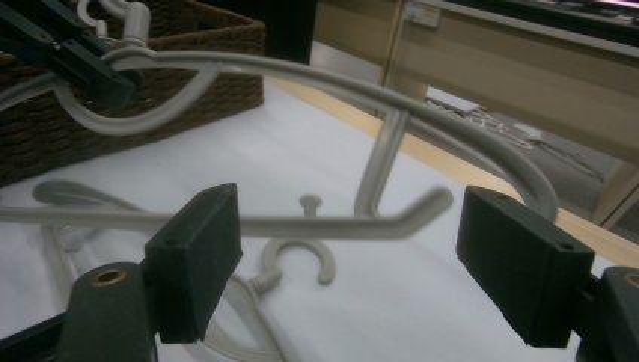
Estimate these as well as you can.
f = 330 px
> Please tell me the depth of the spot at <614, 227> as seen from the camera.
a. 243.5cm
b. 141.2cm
b. 141.2cm
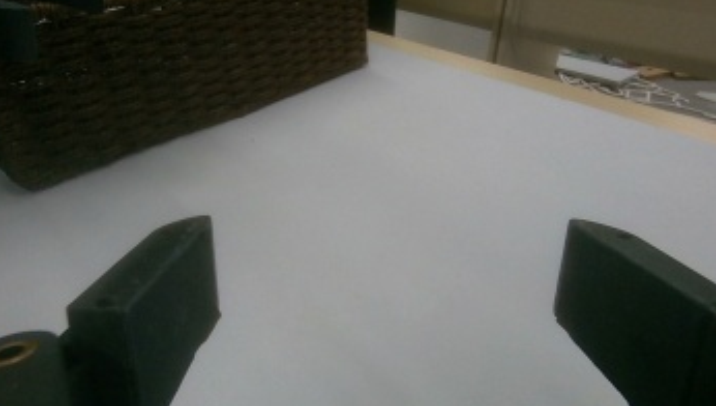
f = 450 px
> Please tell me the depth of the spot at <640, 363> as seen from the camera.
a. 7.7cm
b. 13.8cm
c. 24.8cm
a. 7.7cm
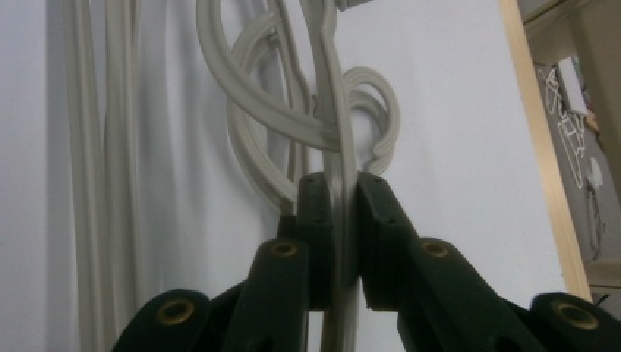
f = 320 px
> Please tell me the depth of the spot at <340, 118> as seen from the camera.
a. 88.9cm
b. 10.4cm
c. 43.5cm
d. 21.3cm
b. 10.4cm
